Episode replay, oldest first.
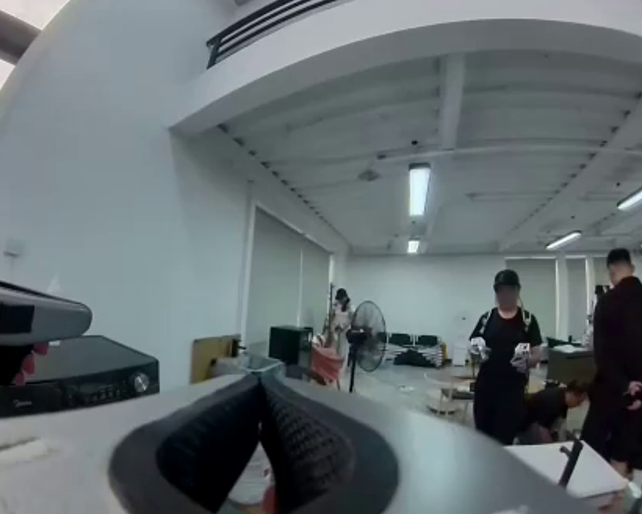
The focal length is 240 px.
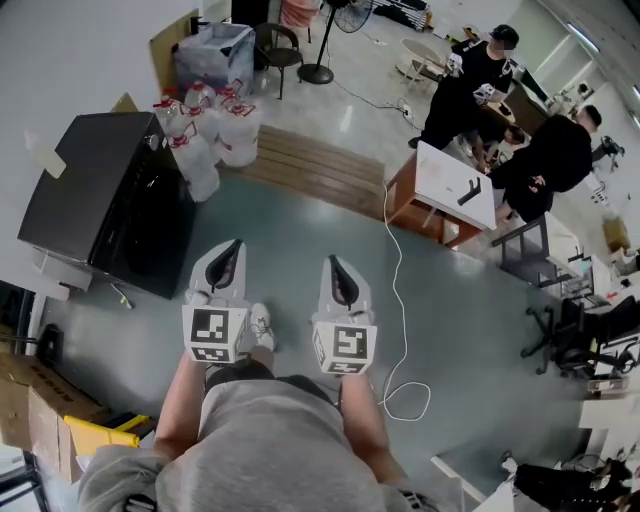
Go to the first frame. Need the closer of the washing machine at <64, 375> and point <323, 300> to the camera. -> the washing machine at <64, 375>
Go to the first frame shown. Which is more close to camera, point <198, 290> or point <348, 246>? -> point <198, 290>
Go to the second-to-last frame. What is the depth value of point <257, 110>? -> 5.7 feet
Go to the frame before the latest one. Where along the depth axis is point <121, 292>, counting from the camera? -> 3.7 feet
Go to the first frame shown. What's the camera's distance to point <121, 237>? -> 3.7 feet
